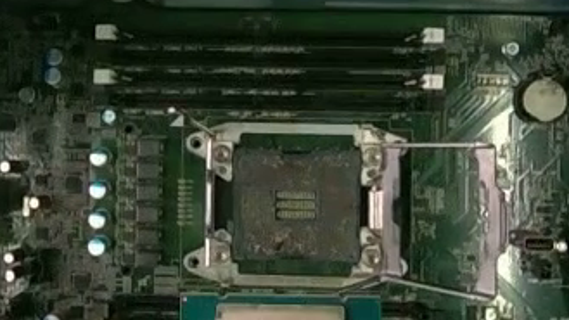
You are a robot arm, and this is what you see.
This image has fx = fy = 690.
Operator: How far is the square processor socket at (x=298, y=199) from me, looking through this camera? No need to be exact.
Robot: It's roughly 32 centimeters from the lens.
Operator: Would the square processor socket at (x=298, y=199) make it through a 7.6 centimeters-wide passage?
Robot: yes
